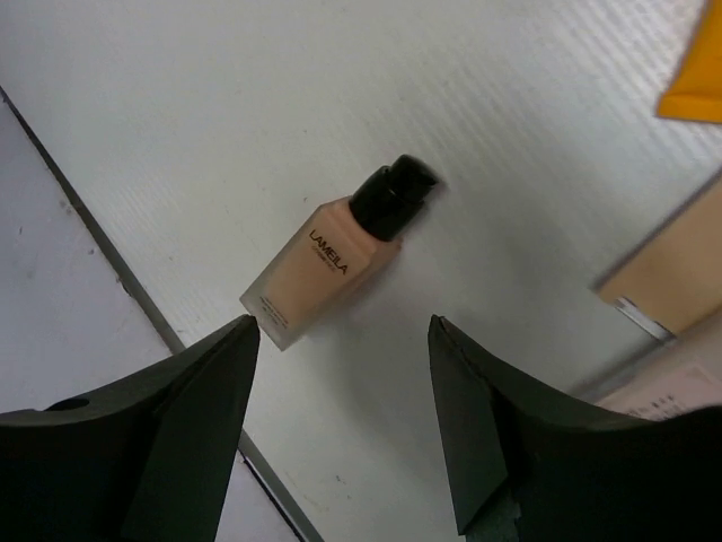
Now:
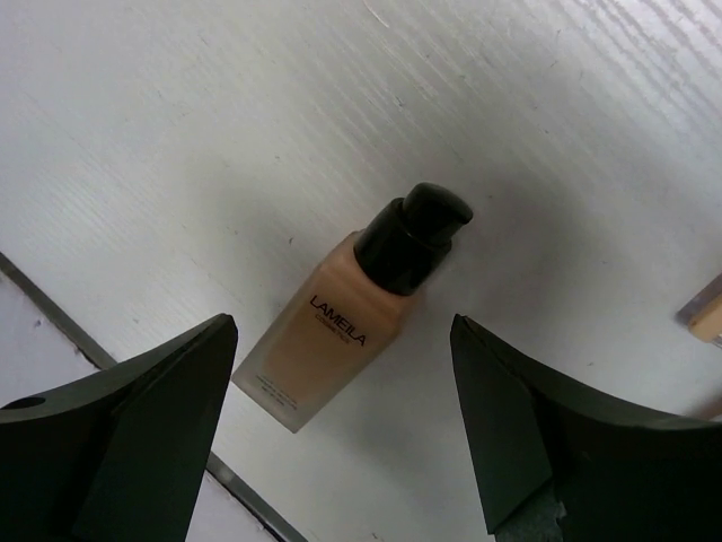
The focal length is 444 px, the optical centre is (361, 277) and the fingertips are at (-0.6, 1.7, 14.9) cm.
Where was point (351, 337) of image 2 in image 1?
[336, 266]
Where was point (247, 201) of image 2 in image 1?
[276, 164]
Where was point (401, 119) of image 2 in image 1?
[399, 109]
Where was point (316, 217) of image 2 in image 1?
[327, 181]
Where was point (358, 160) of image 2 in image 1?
[364, 139]
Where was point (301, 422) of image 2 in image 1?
[289, 341]
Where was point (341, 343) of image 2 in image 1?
[328, 271]
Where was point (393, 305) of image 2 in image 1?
[371, 245]
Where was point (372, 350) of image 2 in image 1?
[351, 278]
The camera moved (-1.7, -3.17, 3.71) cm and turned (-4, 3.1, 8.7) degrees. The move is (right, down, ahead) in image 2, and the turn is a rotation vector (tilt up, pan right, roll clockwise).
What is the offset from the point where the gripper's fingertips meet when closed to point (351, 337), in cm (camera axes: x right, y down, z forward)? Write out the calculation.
Same point in image 1: (336, 266)
Lens distortion: small
Without the rotation = (336, 266) rotated by (4, -3.1, -8.7) degrees = (308, 241)
Disparity in y = 241 - 337 = -96 px
Pixels from centre = 241 - 277 = -36 px
Depth = (focal length * move down - pixels from centre * move ahead) / disparity = (444 * (-3.17) - (-36) * 3.71) / (-96) = (-1407.48 - (-133.56)) / (-96) = -1273.92 / (-96) = 13.3 cm
Right of the camera = (x - centre x) * depth / focal length = (351 - 361) * 13.3 / 444 = -0.3 cm
Down from the camera = (y - centre y) * depth / focal length = (337 - 277) * 13.3 / 444 = 1.8 cm
Offset = (right, down, depth) - fingertips = (-0.3, 1.8, 13.3) - (-0.6, 1.7, 14.9) = (0.3, 0.1, -1.6) cm
Is that point where the fingertips would close? maybe
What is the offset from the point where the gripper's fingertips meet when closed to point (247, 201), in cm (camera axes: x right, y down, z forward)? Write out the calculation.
Same point in image 1: (276, 164)
Lens distortion: small
Without the rotation = (276, 164) rotated by (4, -3.1, -8.7) degrees = (230, 145)
Disparity in y = 145 - 201 = -56 px
Pixels from centre = 145 - 277 = -132 px
Depth = (focal length * move down - pixels from centre * move ahead) / disparity = (444 * (-3.17) - (-132) * 3.71) / (-56) = (-1407.48 - (-489.72)) / (-56) = -917.76 / (-56) = 16.4 cm
Right of the camera = (x - centre x) * depth / focal length = (247 - 361) * 16.4 / 444 = -4.2 cm
Down from the camera = (y - centre y) * depth / focal length = (201 - 277) * 16.4 / 444 = -2.8 cm
Offset = (right, down, depth) - fingertips = (-4.2, -2.8, 16.4) - (-0.6, 1.7, 14.9) = (-3.6, -4.5, 1.5) cm
Is that point where the fingertips would close? no
